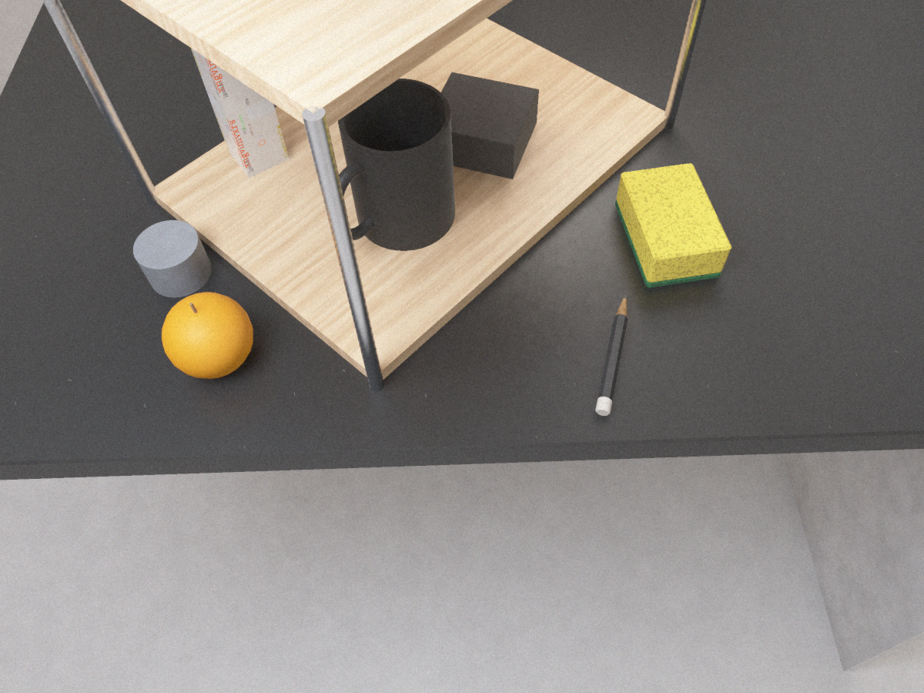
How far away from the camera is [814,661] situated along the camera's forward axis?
4.292 feet

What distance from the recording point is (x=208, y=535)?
145.7 cm

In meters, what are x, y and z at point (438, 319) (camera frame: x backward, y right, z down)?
(-0.609, -0.019, -0.021)

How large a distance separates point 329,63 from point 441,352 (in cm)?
26.6

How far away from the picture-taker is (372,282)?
631mm

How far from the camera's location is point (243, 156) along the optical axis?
0.680 meters

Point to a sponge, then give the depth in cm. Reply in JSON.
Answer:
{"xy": [671, 225], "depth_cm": 62.3}

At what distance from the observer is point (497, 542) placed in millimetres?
1436

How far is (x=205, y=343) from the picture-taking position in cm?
55.4

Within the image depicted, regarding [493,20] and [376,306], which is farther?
[493,20]

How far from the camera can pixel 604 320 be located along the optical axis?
2.035 feet

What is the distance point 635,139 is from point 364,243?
27.4cm

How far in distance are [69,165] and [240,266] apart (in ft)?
0.772

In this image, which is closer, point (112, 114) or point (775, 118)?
point (112, 114)

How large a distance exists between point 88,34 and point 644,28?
613 mm

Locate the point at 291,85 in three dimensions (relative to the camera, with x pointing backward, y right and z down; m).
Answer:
(-0.385, -0.086, -0.131)

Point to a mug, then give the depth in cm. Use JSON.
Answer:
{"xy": [403, 180], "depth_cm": 58.1}

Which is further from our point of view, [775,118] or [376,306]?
[775,118]

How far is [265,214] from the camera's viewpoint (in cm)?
67.6
